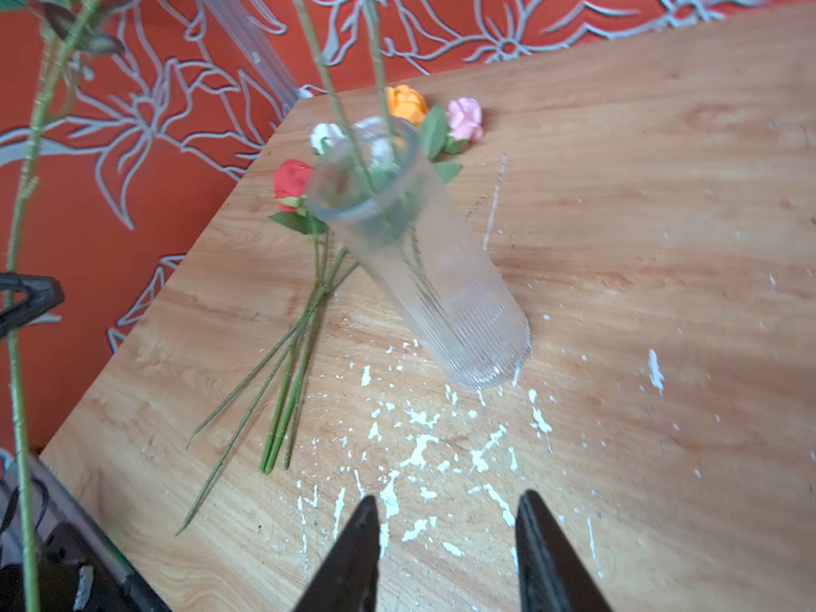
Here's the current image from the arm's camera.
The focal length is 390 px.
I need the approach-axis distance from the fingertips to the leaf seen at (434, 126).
approx. 17.0in

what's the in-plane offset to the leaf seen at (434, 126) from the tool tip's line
0.5in to the left / 1.6in up

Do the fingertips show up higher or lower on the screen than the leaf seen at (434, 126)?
lower

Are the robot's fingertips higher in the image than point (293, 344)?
no

